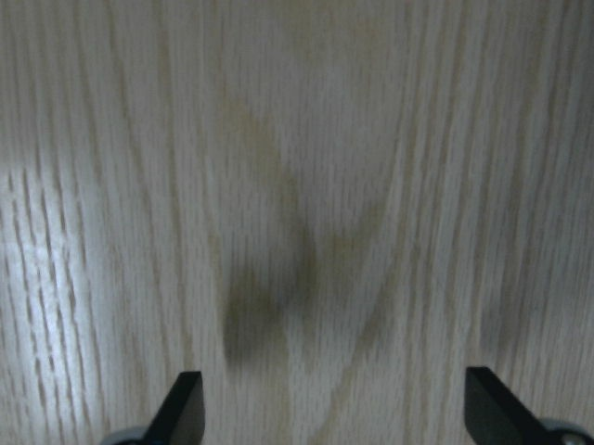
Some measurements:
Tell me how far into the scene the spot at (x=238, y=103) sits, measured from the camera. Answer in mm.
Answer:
161 millimetres or so.
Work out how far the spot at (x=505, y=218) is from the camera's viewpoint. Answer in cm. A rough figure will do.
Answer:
Roughly 17 centimetres.
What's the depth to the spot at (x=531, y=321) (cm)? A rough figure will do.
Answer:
It's about 18 centimetres away.
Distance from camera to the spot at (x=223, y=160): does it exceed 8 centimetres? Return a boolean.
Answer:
true
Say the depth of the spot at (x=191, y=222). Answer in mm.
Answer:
Roughly 169 millimetres.
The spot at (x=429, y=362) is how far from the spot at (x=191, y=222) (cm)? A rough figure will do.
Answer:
Around 12 centimetres.
